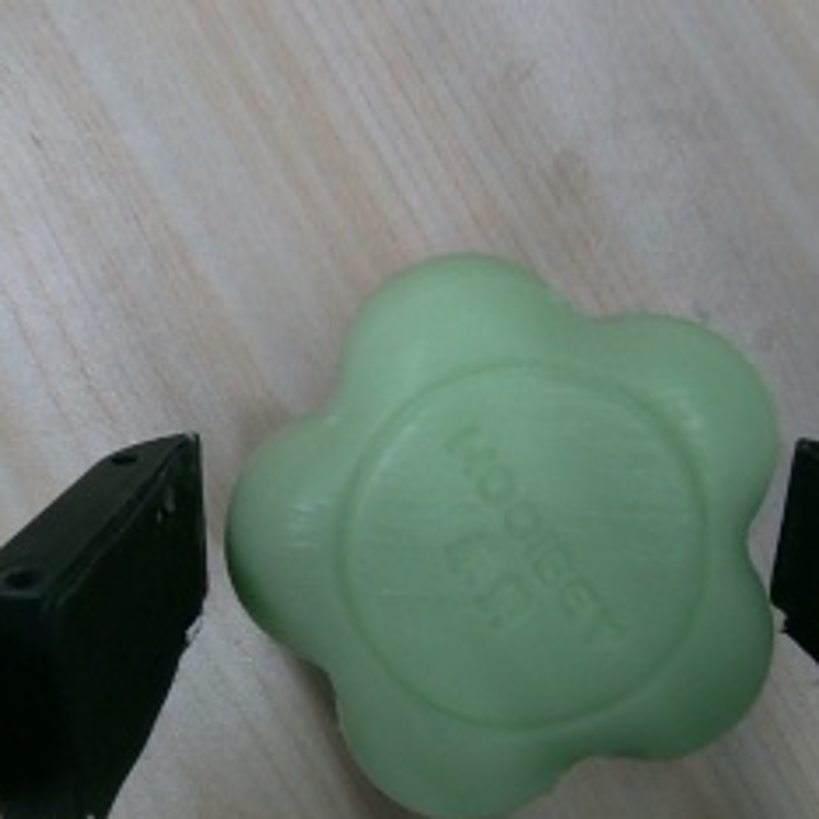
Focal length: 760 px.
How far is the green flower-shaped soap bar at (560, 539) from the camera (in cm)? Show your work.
Actual span ≈ 5.7 cm
Opposite edges: (229, 539), (747, 539)
Apparent span = 747 − 229 = 518 px
Depth = focal length × actual span ÷ apparent span = 760 × 5.7 ÷ 518 = 8.4 cm
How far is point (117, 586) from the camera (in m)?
0.070
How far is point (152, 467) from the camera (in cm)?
8.1
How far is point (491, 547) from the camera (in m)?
0.079
